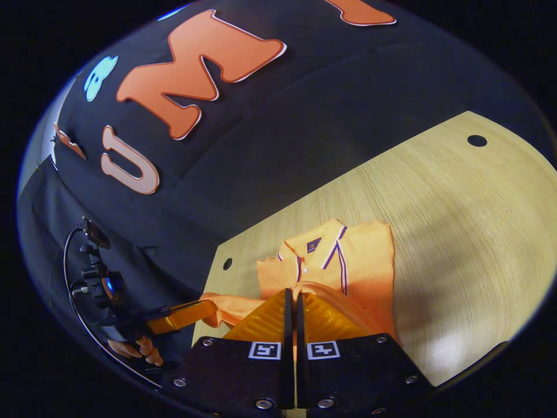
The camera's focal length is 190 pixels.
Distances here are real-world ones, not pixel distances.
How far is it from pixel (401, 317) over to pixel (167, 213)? about 75.8 centimetres
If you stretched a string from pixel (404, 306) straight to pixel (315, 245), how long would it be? about 22.8 centimetres
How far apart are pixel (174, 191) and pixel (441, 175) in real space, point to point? about 71.9 centimetres
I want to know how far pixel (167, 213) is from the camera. about 62.7 centimetres
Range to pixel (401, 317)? about 16.3 centimetres
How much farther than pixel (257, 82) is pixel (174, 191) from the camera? about 24.5 centimetres
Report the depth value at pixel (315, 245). about 37.4 centimetres
